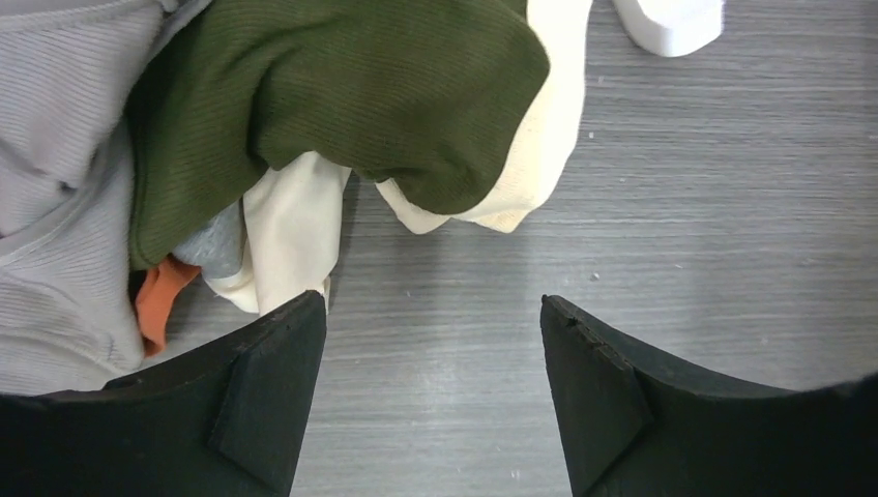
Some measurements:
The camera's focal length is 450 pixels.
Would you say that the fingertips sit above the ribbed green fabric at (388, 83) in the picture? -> no
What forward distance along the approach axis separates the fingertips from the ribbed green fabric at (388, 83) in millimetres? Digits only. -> 62
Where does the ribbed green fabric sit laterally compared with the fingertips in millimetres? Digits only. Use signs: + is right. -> -15
